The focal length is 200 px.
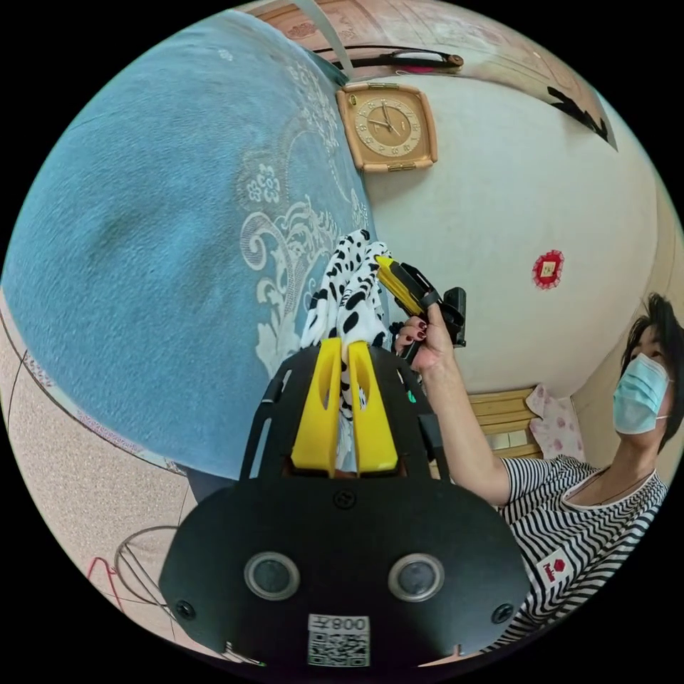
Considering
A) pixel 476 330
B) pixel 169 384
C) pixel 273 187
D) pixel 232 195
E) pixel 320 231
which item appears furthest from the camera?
pixel 476 330

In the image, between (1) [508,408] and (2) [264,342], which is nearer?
(2) [264,342]

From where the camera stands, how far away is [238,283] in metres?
0.144

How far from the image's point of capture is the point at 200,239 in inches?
4.08

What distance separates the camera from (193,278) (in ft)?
0.340

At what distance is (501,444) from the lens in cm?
182.2

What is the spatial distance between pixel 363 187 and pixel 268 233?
944 mm

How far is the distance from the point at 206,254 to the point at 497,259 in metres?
1.592

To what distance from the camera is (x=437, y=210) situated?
941 mm

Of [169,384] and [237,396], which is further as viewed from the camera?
[237,396]

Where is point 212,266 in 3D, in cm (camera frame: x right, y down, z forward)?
(-9.6, -5.9, 11.8)

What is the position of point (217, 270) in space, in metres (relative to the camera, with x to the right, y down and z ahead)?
(-0.094, -0.057, 0.123)

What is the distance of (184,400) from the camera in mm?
103

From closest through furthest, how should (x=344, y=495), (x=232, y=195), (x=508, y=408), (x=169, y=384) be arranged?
(x=344, y=495) < (x=169, y=384) < (x=232, y=195) < (x=508, y=408)

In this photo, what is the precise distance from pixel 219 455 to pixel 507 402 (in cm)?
301.9

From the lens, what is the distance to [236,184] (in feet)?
0.408

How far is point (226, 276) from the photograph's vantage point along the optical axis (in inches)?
5.15

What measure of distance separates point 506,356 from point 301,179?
2.388 m

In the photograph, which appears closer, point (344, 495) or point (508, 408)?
point (344, 495)

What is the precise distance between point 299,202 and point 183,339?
0.832 ft

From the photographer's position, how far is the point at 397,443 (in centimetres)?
6.7

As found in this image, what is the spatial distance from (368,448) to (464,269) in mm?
1513

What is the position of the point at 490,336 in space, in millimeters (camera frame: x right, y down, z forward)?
(1376, -109, 1602)
